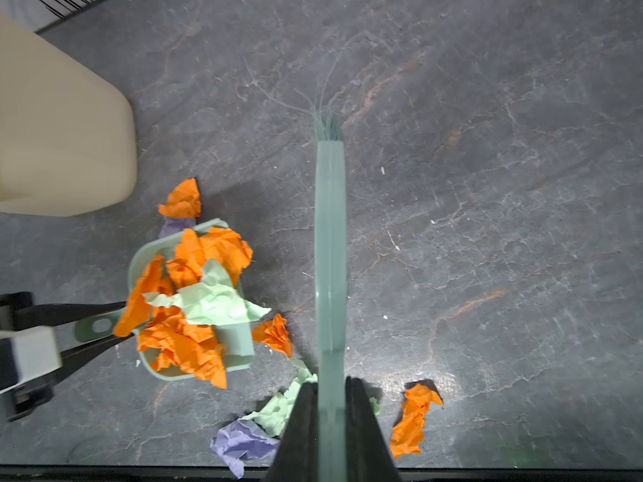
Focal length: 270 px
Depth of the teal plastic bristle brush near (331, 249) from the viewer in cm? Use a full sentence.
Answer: In camera coordinates, the teal plastic bristle brush near (331, 249) has a depth of 7.9 cm.
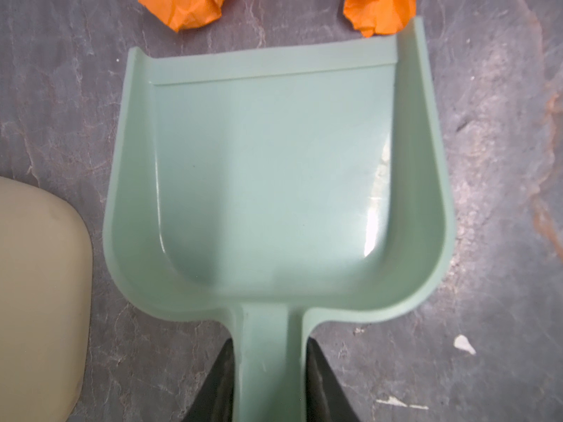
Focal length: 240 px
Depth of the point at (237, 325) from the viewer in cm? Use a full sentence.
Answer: In camera coordinates, the point at (237, 325) has a depth of 8.2 cm.
